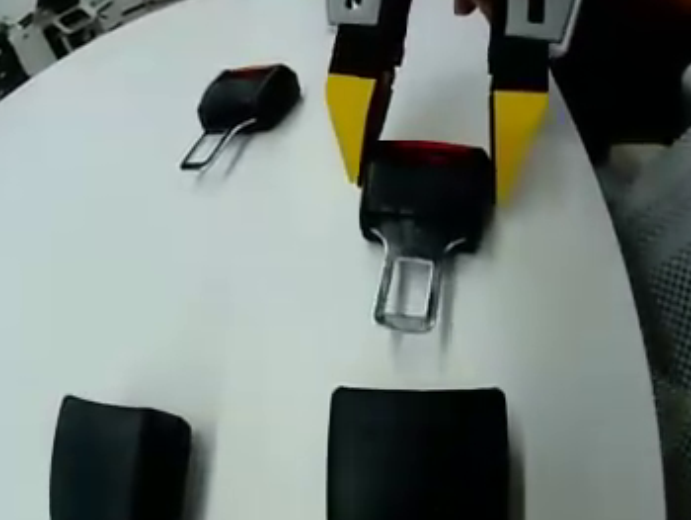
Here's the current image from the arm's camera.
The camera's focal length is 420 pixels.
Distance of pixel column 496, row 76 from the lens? 140 mm
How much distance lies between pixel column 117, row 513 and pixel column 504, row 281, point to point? 166 mm
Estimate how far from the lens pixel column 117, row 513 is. 103 mm
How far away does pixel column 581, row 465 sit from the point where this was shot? 114 mm
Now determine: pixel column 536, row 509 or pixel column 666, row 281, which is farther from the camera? pixel column 666, row 281
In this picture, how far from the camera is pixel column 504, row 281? 159 mm
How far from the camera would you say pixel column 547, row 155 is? 197 mm
